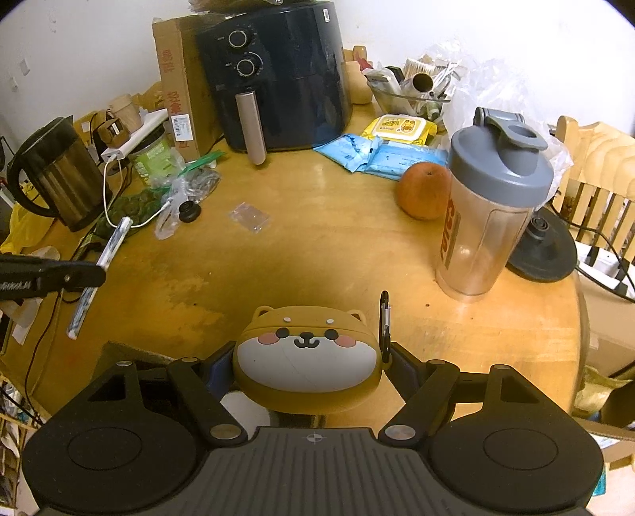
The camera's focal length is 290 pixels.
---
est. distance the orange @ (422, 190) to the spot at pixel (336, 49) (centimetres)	32.9
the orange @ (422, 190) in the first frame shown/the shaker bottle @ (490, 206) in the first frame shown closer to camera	shaker bottle
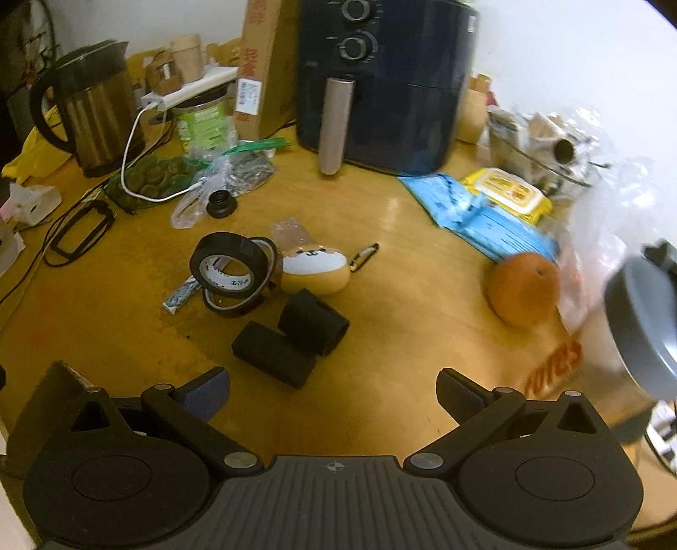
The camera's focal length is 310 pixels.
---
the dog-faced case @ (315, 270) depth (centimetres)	28.2
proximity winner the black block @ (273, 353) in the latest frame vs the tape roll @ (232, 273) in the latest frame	black block
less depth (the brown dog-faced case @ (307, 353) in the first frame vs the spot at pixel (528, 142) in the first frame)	brown dog-faced case @ (307, 353) in the first frame
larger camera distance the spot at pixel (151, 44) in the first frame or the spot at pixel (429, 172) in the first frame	spot at pixel (151, 44) in the first frame
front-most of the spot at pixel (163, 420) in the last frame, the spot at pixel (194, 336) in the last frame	spot at pixel (163, 420) in the last frame
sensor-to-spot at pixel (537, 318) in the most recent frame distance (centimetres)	26.8
